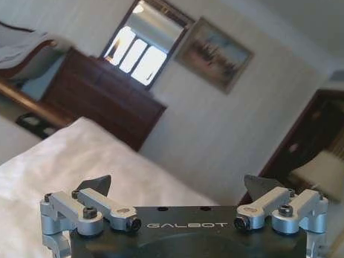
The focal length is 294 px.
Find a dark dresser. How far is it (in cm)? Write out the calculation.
Position in the image: (102, 103)
Edge pixels: (56, 72), (152, 129)
Size in pixels = sqrt((152 - 56)^2 + (129 - 72)^2) = 112 px
True size ≈ 113.8 cm
Distance from the camera = focal length * true size / size in pixels = 294 * 113.8 / 112 = 298.7 cm
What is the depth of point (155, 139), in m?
3.643
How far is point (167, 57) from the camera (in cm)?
349.1
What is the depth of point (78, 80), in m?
3.001
